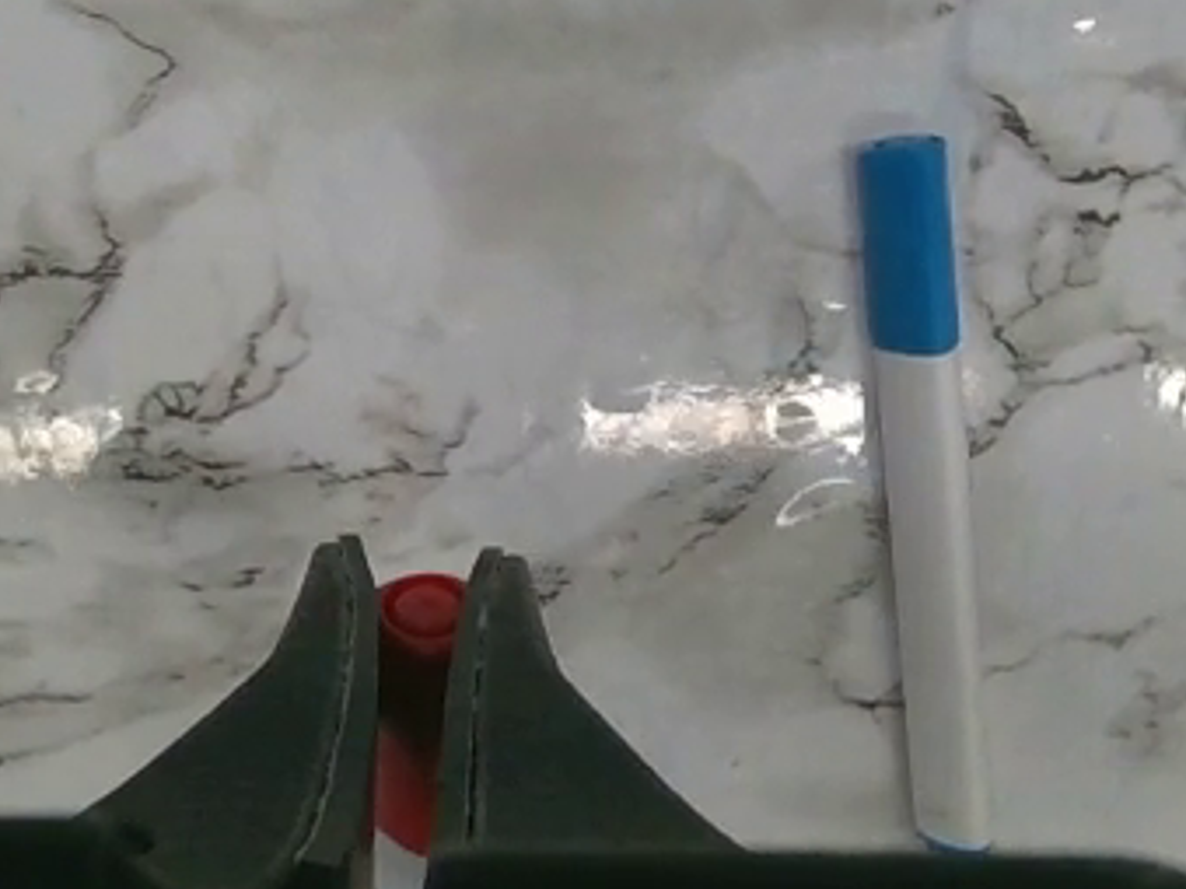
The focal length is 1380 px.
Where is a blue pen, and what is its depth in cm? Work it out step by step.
Pixel: (914, 512)
Edges: (884, 495), (968, 490)
Span in pixels = √((968 - 884)² + (495 - 490)²) = 84 px
Physical span ≈ 1.3 cm
Depth = focal length × physical span / span in pixels = 1380 × 1.3 / 84 = 21.4 cm
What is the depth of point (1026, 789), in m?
0.236
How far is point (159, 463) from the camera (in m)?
0.200
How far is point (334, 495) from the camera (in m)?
0.205
